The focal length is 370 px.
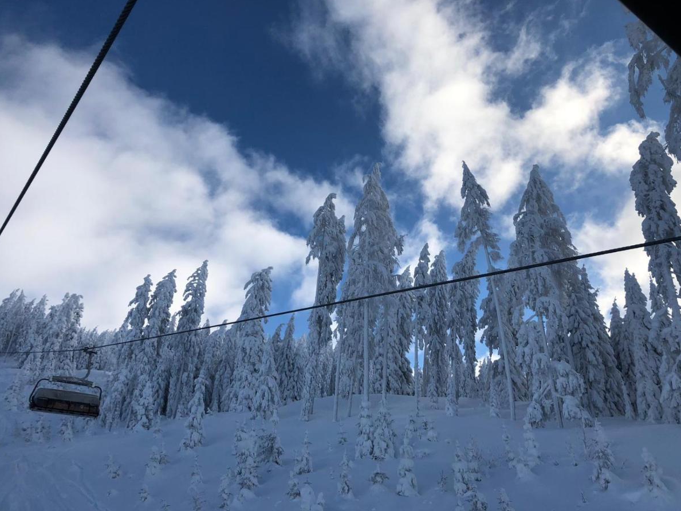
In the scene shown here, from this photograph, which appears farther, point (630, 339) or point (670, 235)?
point (630, 339)

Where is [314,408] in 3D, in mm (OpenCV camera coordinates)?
(-2542, 14864, 35697)

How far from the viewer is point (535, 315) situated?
70.0ft

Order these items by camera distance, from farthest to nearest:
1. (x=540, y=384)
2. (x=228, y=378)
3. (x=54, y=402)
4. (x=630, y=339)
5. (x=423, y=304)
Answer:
(x=228, y=378) → (x=423, y=304) → (x=630, y=339) → (x=540, y=384) → (x=54, y=402)

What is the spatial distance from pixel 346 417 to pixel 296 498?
1595 cm

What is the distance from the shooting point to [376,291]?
27576 mm

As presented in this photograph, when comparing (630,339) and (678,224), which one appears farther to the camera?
(630,339)

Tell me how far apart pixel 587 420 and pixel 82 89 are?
2350cm

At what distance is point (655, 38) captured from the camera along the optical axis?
14013mm

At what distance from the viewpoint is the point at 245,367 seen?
28529mm

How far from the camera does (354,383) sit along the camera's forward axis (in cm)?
3772

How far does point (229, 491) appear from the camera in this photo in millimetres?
15487

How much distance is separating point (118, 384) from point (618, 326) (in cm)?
4719

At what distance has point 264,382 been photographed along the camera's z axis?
2756cm

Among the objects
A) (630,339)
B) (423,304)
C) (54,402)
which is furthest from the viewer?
(423,304)

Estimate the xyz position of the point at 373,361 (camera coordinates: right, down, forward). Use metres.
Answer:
(3.60, 11.44, 39.63)

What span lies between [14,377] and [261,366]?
48.5 meters

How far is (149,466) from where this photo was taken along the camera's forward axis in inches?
792

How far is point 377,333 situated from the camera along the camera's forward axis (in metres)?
36.3

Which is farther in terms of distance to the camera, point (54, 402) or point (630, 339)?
point (630, 339)

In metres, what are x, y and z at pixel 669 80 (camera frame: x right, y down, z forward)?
(11.73, -6.24, 13.08)

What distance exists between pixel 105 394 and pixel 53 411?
3569 centimetres

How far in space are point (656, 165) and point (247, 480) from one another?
81.9ft
